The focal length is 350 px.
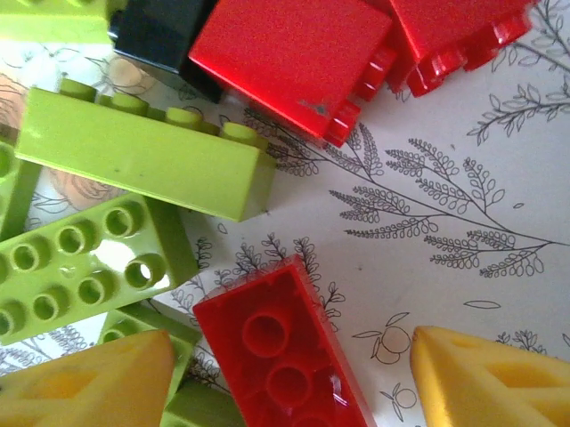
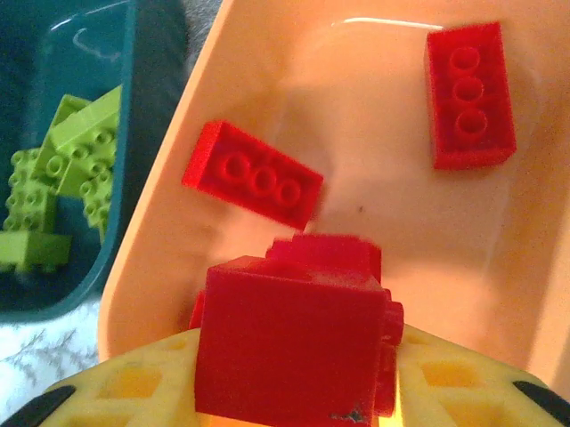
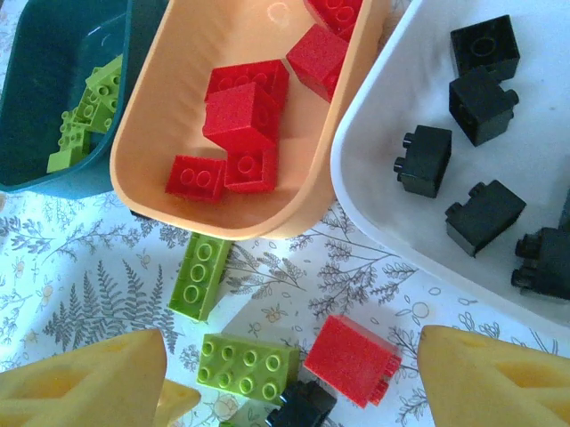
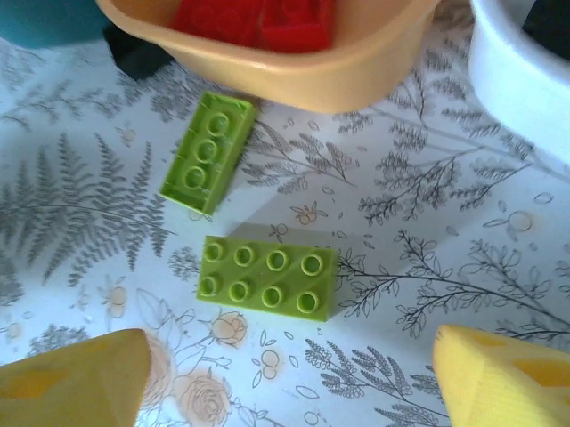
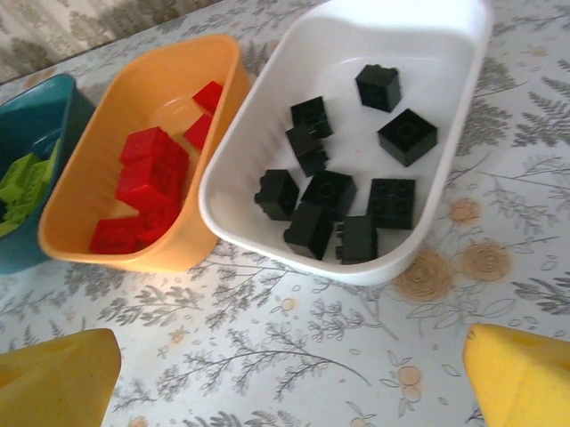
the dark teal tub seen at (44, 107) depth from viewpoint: 18.2 inches
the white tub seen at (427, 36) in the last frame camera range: 11.8 inches
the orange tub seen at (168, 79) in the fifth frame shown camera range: 15.8 inches
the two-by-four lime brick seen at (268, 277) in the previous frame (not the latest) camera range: 6.2 inches
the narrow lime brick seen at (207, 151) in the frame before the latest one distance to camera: 7.5 inches
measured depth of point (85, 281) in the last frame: 13.5 inches
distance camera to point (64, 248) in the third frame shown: 13.5 inches
